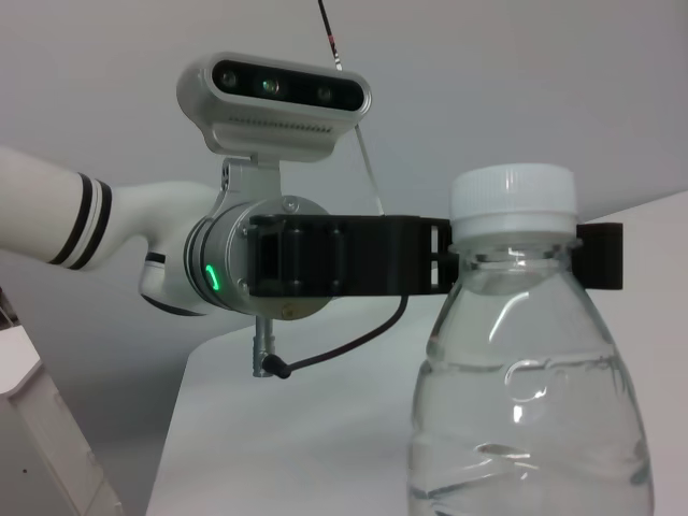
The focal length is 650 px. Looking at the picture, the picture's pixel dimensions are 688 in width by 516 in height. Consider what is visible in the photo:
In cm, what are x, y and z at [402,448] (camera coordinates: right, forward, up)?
(3.6, 45.5, -13.2)

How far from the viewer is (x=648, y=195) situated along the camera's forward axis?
2.352 feet

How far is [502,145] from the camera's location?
69.0 centimetres

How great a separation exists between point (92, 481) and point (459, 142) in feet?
4.017

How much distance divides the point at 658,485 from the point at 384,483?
0.164 m

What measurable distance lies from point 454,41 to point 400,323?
28.2 centimetres

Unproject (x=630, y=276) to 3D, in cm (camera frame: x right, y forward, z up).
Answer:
(24.7, 58.0, -1.5)

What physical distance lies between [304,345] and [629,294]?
0.298 meters

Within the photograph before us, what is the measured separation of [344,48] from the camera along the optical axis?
644 mm

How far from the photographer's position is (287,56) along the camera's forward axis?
63.9 centimetres

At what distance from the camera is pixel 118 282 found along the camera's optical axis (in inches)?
27.30

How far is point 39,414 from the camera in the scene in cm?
133.6

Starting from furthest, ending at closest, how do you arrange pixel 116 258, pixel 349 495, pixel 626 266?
pixel 116 258, pixel 626 266, pixel 349 495

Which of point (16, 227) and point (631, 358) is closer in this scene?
point (16, 227)

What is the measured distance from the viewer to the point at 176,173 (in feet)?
2.165

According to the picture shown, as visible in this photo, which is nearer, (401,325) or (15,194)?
(15,194)

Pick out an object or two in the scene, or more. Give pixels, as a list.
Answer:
- bottle (528, 407)

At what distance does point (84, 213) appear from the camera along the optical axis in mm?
346
